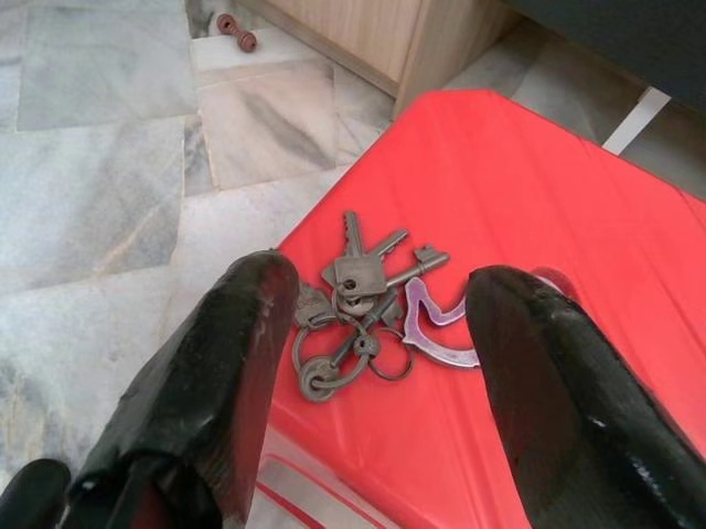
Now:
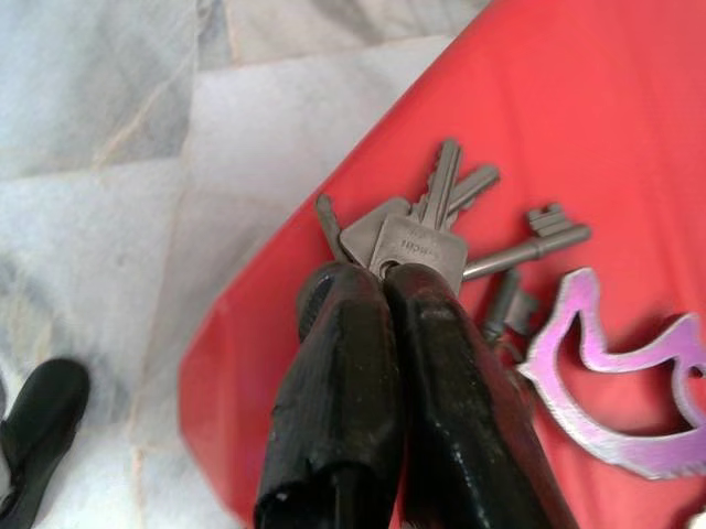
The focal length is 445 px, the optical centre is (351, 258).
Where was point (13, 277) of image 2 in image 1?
[12, 378]
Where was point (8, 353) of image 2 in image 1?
[1, 451]
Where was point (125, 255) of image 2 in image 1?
[118, 351]
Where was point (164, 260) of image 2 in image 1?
[154, 353]
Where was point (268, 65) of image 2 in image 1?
[243, 189]
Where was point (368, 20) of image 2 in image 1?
[323, 151]
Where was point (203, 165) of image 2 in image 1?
[189, 270]
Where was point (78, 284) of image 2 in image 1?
[73, 381]
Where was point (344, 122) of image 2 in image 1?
hidden
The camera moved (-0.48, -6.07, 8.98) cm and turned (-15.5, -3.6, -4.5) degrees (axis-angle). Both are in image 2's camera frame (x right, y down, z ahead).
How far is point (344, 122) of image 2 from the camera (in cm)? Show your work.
Same point in image 1: hidden, so can't triangulate
Depth by eye ≈ 61.8 cm
